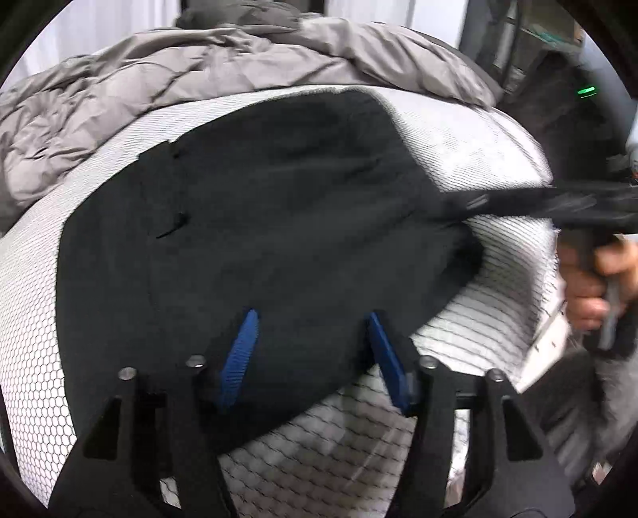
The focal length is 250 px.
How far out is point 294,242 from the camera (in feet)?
0.538

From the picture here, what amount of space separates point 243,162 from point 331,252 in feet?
0.353

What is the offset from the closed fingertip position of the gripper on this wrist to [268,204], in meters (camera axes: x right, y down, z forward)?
(-0.032, -0.073, 0.052)

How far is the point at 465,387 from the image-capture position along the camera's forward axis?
0.064 metres

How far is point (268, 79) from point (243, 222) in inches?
21.08

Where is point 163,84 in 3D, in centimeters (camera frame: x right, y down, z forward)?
(-37.3, -42.9, 42.9)

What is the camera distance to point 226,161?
0.635 ft

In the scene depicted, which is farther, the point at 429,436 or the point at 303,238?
the point at 303,238

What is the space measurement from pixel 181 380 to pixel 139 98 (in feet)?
2.181

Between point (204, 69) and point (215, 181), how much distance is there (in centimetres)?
54.9

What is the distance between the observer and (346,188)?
0.193 meters

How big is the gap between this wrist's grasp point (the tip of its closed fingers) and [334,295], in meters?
0.025

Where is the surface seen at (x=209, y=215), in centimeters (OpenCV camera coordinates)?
(-8.0, -3.0, 18.1)

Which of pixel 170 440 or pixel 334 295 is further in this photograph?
pixel 334 295

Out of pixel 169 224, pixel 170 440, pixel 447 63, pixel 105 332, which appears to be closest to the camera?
pixel 170 440

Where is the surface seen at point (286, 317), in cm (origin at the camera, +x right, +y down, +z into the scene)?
(-1.5, 3.7, 14.1)

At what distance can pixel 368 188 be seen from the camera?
0.195m

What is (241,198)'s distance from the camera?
18.3cm

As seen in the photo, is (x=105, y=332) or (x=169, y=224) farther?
(x=169, y=224)

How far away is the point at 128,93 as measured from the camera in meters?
0.380

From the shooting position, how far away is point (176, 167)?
7.68 inches

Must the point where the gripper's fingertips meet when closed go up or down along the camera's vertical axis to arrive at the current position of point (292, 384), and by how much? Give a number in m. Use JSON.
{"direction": "down", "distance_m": 0.037}

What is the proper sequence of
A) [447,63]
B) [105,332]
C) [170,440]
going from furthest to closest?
[447,63] > [105,332] > [170,440]

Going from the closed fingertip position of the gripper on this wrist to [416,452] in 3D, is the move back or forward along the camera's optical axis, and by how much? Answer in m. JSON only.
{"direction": "back", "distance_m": 0.088}

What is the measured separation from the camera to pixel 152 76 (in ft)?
1.326

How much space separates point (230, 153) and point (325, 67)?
1.805 feet

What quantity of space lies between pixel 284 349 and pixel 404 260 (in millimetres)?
101
